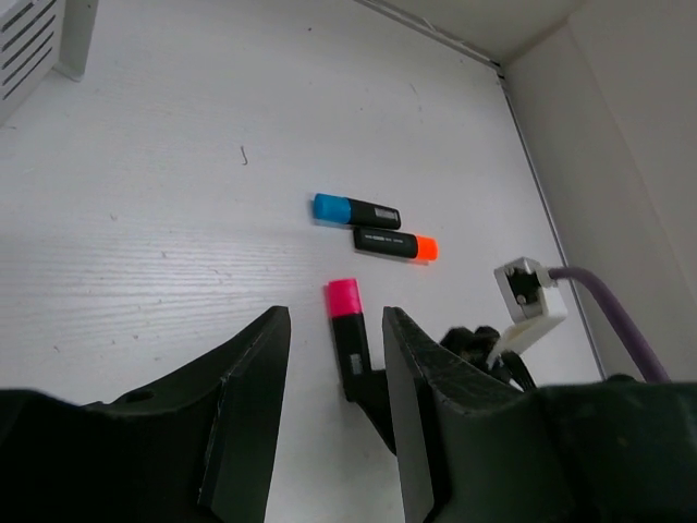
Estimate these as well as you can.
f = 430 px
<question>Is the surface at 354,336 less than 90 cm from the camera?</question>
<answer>Yep</answer>
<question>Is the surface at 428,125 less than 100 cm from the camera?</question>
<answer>Yep</answer>
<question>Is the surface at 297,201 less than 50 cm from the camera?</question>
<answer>Yep</answer>
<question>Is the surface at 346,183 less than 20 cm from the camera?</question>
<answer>Nope</answer>
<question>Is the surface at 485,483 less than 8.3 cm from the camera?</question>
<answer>Yep</answer>
